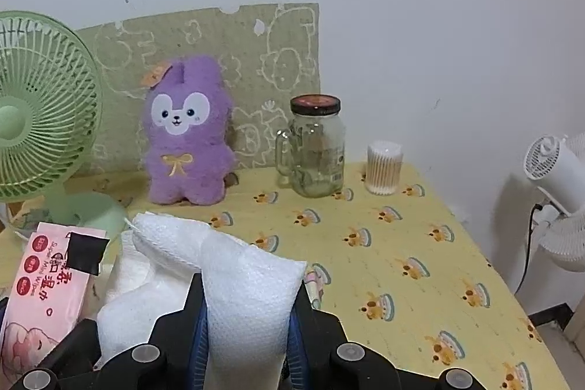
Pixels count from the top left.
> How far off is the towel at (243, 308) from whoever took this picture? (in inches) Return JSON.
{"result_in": 3.9}
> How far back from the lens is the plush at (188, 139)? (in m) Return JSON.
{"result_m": 0.497}
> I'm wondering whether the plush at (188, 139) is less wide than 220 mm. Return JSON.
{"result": true}
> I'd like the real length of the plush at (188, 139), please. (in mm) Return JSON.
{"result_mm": 225}
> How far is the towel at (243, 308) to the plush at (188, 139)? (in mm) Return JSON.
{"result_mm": 420}
